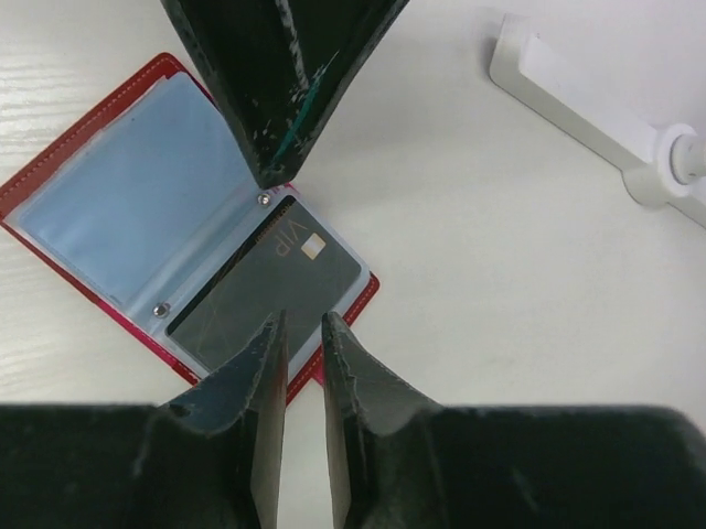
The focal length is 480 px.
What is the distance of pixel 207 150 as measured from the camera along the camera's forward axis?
0.693 feet

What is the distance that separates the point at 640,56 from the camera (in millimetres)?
393

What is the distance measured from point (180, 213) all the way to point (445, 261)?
0.16 metres

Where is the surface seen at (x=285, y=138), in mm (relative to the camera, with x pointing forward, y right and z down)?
(141, -20, -38)

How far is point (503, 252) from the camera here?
1.034 ft

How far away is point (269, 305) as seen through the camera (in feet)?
0.72

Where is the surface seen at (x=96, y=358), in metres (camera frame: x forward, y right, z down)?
(0.194, -0.110, 0.041)

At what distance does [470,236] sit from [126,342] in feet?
0.67

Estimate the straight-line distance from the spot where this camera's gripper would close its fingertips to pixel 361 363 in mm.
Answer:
52

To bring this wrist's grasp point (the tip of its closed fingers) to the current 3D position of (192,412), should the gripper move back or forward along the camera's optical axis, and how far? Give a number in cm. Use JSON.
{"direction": "back", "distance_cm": 7.7}

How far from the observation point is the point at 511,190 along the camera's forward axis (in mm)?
319

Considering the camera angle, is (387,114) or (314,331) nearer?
(314,331)

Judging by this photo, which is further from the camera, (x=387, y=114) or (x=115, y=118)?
(x=387, y=114)

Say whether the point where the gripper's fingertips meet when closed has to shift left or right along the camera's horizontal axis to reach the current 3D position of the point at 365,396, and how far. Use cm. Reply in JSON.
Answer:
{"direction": "right", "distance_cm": 1.8}

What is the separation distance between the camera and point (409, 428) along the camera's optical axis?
0.04m

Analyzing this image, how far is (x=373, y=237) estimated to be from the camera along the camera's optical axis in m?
0.27

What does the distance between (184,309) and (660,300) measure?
37.6 cm

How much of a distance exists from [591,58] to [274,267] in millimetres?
295

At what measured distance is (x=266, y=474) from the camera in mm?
80

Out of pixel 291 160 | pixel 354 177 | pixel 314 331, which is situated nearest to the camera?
pixel 291 160

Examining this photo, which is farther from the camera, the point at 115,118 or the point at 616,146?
the point at 616,146

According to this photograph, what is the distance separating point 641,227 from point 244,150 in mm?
355

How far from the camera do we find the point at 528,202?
327 mm

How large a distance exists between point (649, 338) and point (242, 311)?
0.34 m

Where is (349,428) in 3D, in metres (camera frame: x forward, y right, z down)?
(0.064, -0.001, 0.022)

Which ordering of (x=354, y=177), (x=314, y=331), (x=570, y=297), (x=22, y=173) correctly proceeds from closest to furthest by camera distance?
(x=22, y=173) → (x=314, y=331) → (x=354, y=177) → (x=570, y=297)

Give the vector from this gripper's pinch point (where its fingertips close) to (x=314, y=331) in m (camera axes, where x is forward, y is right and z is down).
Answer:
(0.081, -0.003, 0.015)
